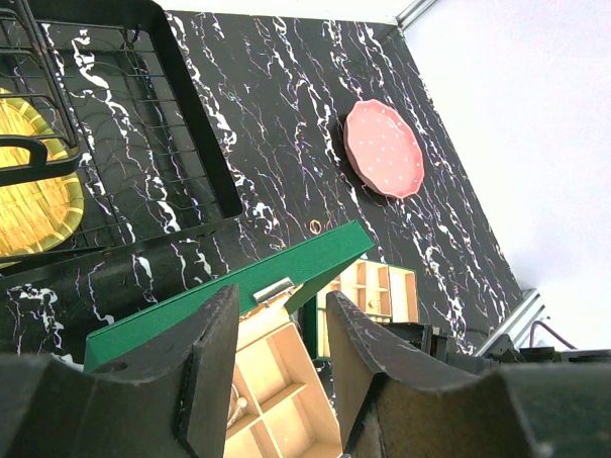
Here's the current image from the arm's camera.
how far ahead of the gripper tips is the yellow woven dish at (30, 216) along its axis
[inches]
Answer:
Looks like 6.8in.
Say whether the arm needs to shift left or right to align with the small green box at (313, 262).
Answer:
Right.
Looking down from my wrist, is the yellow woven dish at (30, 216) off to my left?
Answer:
Yes.
